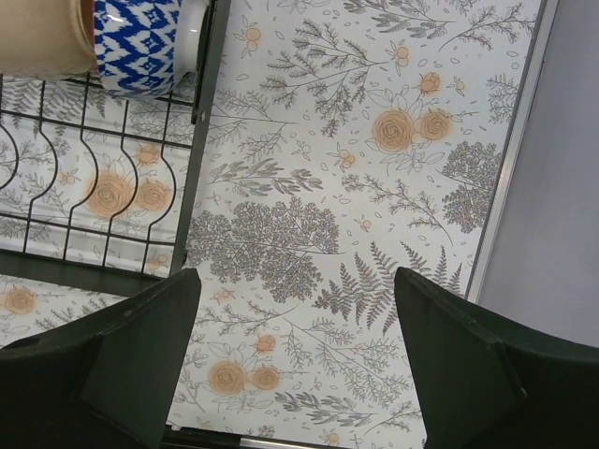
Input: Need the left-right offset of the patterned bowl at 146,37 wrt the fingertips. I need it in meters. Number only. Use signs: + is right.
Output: -0.097
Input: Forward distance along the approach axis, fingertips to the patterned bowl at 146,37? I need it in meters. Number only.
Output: 0.160
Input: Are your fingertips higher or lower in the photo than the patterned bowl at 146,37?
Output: lower
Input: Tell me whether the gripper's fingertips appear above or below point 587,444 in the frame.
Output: above
